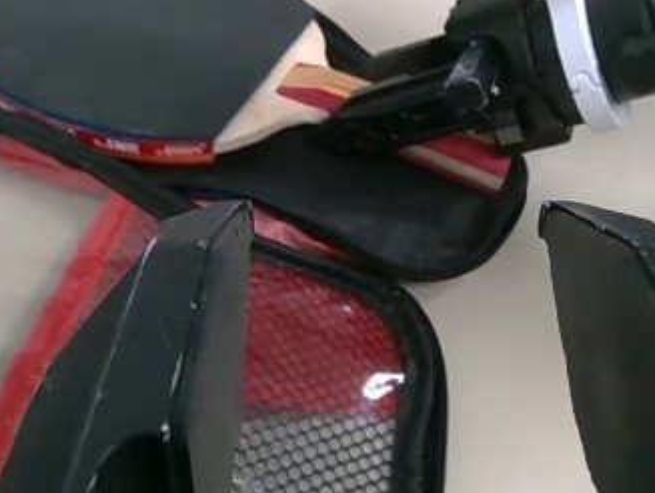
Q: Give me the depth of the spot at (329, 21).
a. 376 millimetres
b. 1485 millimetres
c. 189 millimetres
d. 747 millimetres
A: a. 376 millimetres
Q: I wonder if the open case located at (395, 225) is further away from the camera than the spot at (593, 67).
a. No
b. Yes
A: b. Yes
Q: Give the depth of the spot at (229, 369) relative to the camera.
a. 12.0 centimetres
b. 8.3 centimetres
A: b. 8.3 centimetres
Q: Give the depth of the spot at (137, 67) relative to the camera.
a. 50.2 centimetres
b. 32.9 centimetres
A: b. 32.9 centimetres
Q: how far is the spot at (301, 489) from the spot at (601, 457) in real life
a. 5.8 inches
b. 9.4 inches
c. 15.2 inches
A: a. 5.8 inches
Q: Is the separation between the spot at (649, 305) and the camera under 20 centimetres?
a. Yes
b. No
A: a. Yes
